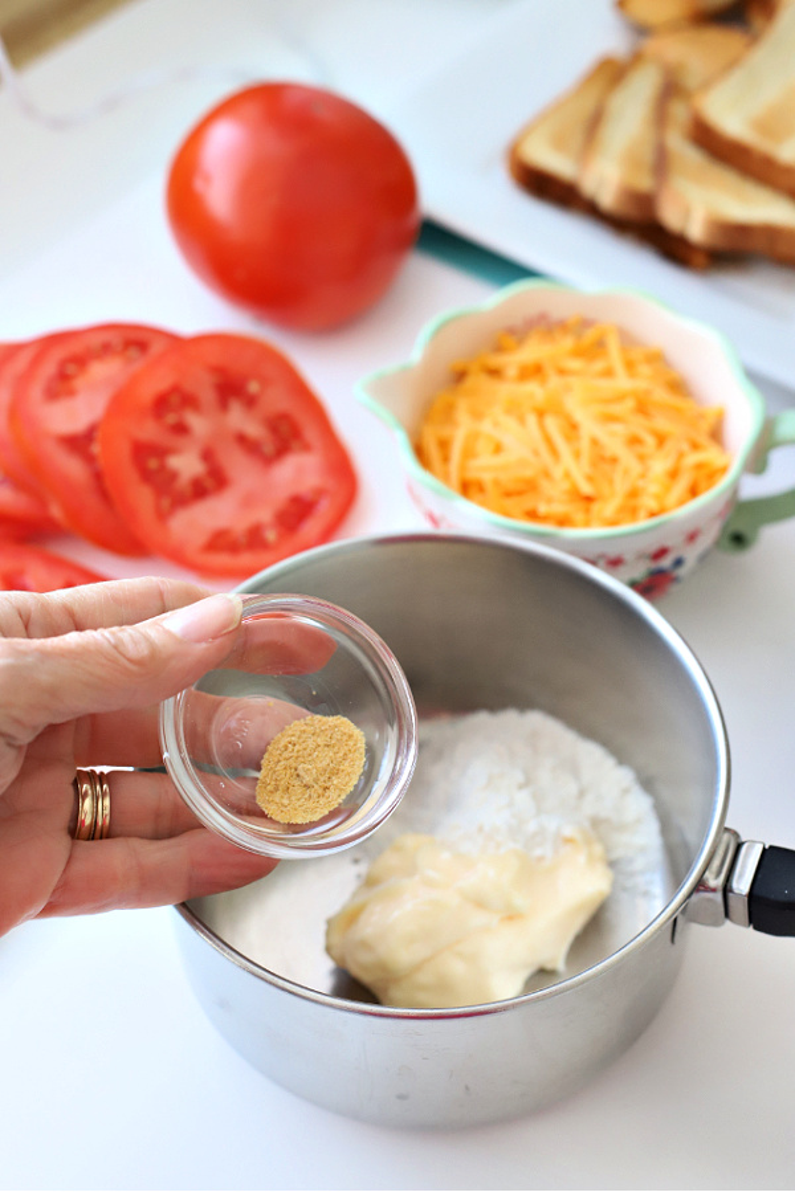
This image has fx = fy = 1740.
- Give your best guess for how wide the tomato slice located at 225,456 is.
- 7.8 cm
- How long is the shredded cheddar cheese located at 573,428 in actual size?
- 8.3 cm
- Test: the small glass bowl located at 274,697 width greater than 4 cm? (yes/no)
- yes
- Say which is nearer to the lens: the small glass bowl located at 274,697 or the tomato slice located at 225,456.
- the small glass bowl
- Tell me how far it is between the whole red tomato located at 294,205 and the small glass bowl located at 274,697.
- 20.4 cm
